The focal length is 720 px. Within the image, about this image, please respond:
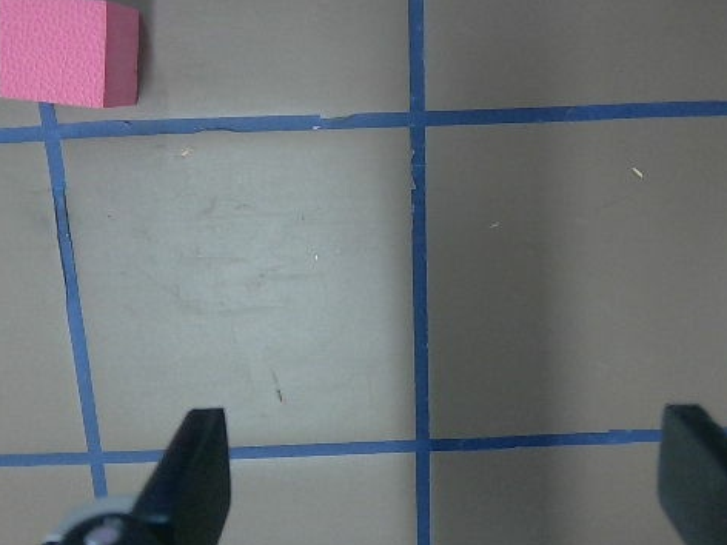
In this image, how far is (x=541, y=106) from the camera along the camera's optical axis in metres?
0.469

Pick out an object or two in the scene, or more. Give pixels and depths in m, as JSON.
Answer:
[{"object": "pinkish-red block", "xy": [63, 48], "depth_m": 0.405}]

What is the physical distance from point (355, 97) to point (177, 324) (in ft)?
0.663

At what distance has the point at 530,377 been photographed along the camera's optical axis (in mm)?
525

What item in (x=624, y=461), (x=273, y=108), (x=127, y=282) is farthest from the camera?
(x=624, y=461)

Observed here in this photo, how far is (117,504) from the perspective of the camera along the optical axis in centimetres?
55.4

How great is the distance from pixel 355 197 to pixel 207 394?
0.182 m

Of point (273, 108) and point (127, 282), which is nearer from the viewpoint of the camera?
point (273, 108)

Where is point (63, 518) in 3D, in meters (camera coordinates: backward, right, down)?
(-0.563, -0.227, 0.186)

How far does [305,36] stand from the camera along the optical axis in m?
0.459

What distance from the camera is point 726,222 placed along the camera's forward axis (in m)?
0.489

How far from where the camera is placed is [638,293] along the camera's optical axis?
50.5 cm

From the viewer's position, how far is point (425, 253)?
499 mm

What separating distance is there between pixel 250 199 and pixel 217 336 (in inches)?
4.05

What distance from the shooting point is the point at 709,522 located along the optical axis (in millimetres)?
121

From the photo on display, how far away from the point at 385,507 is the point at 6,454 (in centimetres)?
28.4

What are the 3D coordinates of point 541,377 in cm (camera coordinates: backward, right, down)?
(-52.5, 13.0, 7.7)

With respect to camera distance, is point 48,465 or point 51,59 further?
point 48,465
